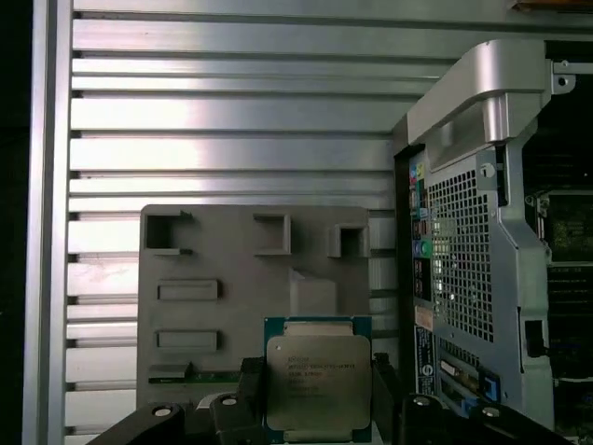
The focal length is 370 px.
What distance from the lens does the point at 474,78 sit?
0.22 meters

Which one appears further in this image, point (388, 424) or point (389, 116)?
point (389, 116)

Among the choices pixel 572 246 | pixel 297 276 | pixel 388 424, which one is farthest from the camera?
pixel 572 246

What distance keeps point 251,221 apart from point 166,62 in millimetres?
181

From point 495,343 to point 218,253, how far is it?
238mm

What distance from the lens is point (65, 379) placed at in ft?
1.12

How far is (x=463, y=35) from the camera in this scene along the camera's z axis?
393 millimetres

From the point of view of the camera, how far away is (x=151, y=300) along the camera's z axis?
1.125 feet

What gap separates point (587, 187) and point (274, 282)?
32.5cm

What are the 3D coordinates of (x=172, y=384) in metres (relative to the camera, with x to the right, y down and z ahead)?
(-0.108, 0.142, 0.319)

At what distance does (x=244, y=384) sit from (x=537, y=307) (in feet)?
0.55

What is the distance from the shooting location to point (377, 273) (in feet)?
1.21

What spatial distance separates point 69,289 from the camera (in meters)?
0.35

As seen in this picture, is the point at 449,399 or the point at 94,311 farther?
the point at 94,311

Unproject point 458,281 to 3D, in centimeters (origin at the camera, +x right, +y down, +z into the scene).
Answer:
(11.8, 4.3, 26.8)

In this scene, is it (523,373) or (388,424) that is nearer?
(388,424)

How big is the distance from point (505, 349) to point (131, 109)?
14.55 inches

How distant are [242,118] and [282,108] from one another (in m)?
0.04

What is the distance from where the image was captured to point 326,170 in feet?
1.22

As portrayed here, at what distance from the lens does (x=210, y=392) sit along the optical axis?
33.9 cm

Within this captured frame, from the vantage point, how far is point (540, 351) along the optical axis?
7.82 inches

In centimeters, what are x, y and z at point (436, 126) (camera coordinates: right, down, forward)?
(10.4, -7.1, 27.3)

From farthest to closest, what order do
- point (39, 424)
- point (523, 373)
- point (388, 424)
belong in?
point (39, 424), point (523, 373), point (388, 424)
